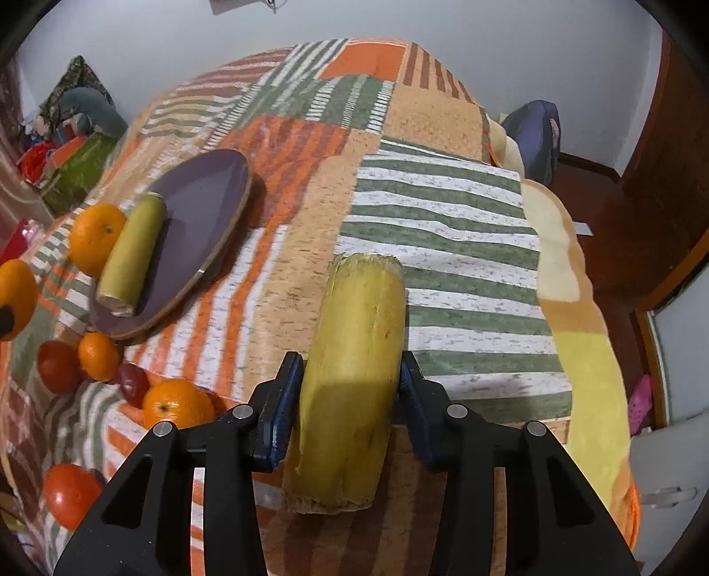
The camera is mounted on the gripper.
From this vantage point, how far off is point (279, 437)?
7.2 cm
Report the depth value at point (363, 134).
26.2 cm
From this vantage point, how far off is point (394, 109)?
26.0 cm
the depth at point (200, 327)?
14.1 cm
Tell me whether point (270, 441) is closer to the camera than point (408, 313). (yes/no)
Yes
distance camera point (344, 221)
16.3 cm
